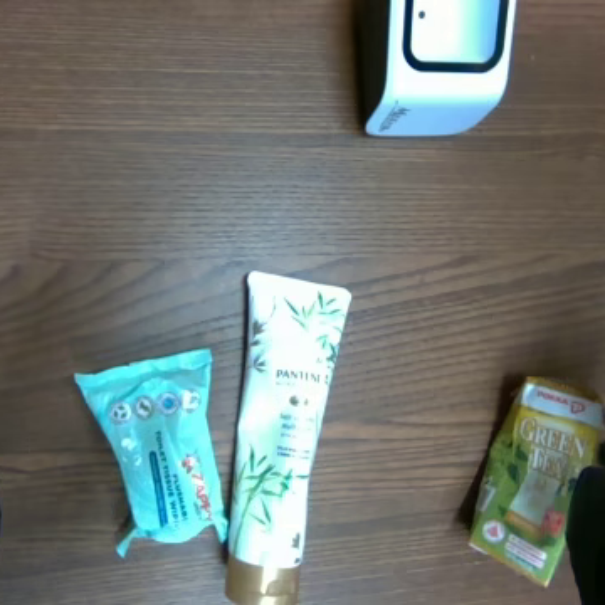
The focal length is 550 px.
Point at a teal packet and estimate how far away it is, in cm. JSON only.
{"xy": [147, 395], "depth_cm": 34.4}
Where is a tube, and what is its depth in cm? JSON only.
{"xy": [296, 308], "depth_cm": 37.4}
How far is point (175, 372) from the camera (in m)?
0.356
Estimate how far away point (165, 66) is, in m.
0.382
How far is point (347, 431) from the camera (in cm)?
40.0
